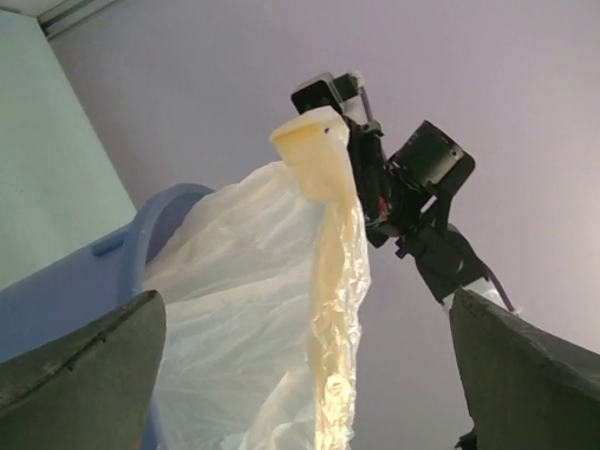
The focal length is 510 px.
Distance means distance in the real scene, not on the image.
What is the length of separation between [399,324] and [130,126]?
21.75 inches

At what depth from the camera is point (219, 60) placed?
2.568 ft

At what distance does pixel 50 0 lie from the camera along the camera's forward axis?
2.388ft

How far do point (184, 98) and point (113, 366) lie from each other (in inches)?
29.30

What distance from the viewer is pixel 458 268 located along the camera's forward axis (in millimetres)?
486

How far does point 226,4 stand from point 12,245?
0.460 meters

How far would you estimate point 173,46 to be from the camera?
785mm

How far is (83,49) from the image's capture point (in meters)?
0.801

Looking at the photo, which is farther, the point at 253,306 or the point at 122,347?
the point at 253,306

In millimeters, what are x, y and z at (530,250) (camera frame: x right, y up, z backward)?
(372, -42, -805)

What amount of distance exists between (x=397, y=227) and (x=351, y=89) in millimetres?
139

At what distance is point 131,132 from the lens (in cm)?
82.7

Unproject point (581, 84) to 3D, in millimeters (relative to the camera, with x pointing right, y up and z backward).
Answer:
(412, 205, -733)

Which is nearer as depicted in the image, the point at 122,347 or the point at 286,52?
the point at 122,347

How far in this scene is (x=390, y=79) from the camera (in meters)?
0.762

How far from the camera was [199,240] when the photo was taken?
0.882 ft

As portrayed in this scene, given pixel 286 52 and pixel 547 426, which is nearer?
pixel 547 426

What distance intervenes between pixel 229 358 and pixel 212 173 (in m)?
0.615

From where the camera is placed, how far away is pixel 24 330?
0.810 feet

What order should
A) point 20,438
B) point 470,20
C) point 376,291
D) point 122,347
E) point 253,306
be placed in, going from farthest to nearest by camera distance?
point 376,291 > point 470,20 > point 253,306 > point 122,347 > point 20,438

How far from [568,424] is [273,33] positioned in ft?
2.492

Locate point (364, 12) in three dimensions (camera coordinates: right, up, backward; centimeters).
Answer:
(9.4, 30.9, -74.2)

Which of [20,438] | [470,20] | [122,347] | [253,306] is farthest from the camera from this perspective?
[470,20]
